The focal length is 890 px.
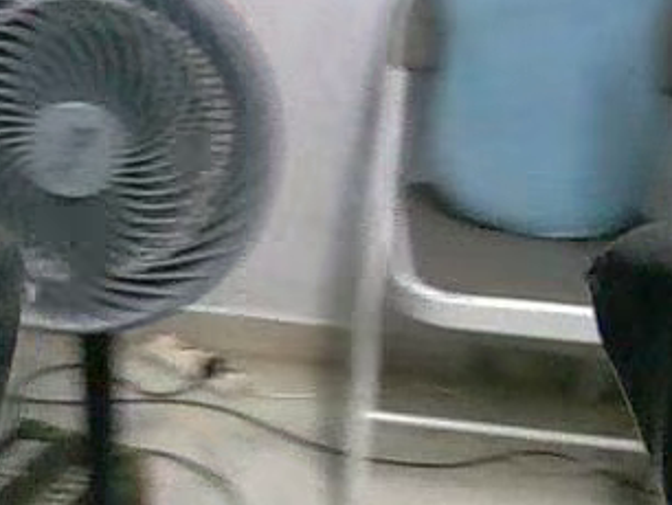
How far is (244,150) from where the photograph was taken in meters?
0.563

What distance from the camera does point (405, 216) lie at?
3.446 feet

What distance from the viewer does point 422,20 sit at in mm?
1091

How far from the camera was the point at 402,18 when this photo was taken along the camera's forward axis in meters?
1.096

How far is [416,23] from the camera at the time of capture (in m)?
1.091

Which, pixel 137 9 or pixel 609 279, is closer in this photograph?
pixel 609 279

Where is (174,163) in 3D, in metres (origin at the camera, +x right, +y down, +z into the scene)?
(-0.105, -0.058, 0.571)

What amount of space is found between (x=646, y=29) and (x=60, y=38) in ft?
2.489

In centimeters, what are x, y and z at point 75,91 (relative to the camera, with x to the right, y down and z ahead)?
(-16.9, -10.5, 55.9)

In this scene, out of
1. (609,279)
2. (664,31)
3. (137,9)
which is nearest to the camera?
(609,279)

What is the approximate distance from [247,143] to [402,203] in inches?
21.20

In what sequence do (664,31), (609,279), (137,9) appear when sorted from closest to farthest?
1. (609,279)
2. (137,9)
3. (664,31)

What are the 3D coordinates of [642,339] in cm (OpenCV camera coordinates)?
(3.2, 0.9, 9.7)

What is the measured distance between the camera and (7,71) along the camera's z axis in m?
0.547

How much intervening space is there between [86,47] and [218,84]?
8.8 cm

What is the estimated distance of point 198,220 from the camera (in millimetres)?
571

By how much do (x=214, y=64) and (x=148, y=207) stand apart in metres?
0.104

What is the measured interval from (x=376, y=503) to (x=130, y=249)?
2.193 feet

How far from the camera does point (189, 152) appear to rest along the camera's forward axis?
0.568 metres

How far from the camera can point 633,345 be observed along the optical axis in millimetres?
99

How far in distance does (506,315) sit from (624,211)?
27.8 centimetres

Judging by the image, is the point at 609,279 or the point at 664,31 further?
the point at 664,31
